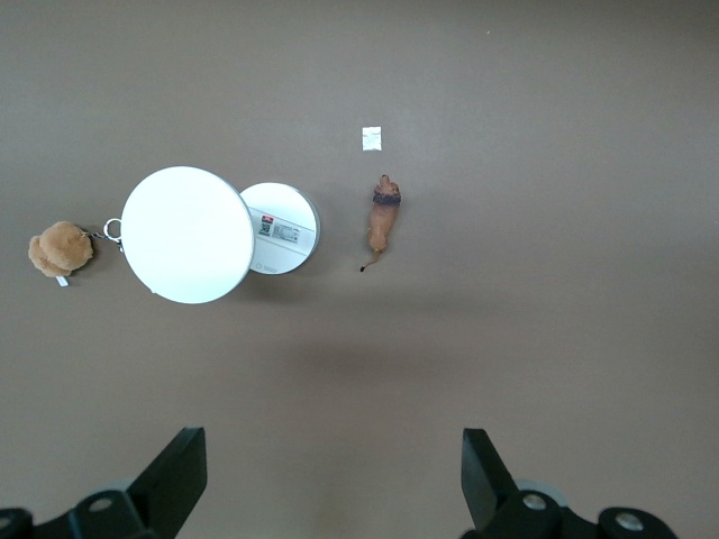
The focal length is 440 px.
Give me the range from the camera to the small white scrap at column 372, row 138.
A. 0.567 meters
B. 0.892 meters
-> A
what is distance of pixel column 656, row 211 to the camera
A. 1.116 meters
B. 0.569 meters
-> B
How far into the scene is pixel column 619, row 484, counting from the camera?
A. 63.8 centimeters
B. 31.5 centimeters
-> A
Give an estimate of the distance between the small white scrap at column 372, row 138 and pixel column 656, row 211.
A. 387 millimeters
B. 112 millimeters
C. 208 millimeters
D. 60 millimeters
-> A
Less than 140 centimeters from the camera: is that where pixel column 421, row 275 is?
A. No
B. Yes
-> B
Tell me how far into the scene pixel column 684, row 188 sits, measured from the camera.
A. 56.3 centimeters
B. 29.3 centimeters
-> A
